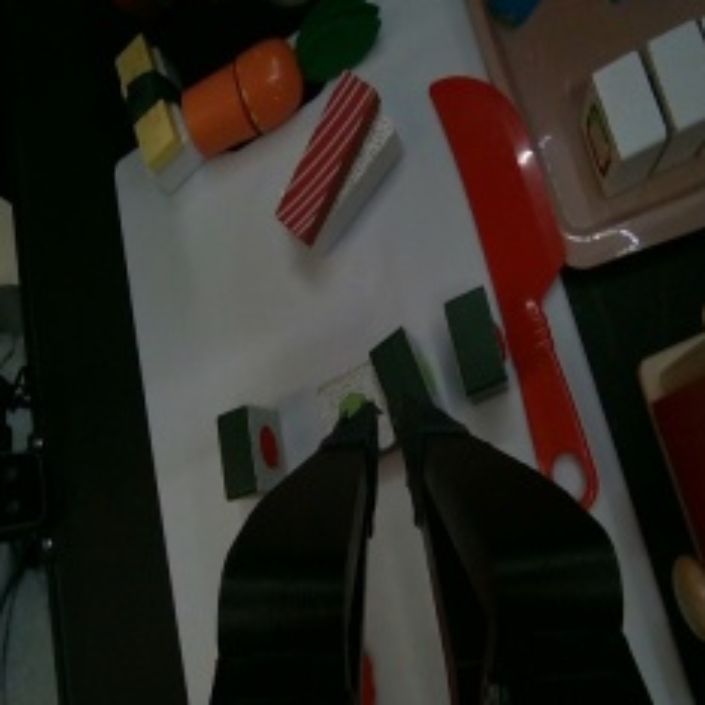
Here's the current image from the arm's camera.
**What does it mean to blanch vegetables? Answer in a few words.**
Boil briefly, then cool in ice water

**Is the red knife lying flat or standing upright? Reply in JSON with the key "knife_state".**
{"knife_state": "lying flat"}

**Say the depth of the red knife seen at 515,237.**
approx. 254 mm

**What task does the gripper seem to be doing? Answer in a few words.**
Picking up a toy sushi piece

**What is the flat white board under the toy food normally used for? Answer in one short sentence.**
It is normally used as a surface for cutting food.

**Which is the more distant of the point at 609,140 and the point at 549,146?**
the point at 549,146

